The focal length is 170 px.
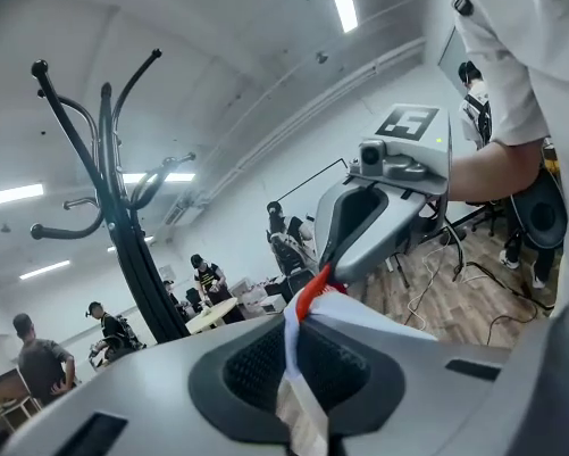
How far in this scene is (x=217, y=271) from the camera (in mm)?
2665

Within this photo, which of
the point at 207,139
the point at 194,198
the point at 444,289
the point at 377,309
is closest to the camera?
the point at 444,289

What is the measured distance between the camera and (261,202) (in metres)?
3.634

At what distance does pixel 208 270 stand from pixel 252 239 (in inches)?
55.66

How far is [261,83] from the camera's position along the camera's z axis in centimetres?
251.1

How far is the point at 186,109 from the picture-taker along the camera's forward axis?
87.92 inches

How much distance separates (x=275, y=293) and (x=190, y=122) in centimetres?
353.7

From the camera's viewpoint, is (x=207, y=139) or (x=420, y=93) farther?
(x=207, y=139)

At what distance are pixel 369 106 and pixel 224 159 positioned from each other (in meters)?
3.063

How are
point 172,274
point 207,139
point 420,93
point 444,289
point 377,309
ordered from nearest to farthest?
point 444,289 → point 377,309 → point 420,93 → point 207,139 → point 172,274

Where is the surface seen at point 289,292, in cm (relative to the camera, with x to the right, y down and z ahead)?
(8.6, 127.6, 324.5)

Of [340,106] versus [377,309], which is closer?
[377,309]

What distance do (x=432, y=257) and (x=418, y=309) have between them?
103.7 cm

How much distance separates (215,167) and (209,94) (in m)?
1.673

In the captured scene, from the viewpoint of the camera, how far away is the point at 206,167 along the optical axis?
11.506 feet

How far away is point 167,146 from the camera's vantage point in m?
2.609

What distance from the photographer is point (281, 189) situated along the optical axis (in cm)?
338.5

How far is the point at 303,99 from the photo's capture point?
8.917ft

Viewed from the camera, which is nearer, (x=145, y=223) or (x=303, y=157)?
(x=303, y=157)

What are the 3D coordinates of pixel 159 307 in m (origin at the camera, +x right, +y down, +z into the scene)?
(-0.176, 0.111, 0.198)

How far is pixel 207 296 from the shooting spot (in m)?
2.597

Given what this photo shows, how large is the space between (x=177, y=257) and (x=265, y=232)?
3.755 m

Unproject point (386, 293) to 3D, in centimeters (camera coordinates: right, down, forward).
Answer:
(123.4, 79.5, 180.9)
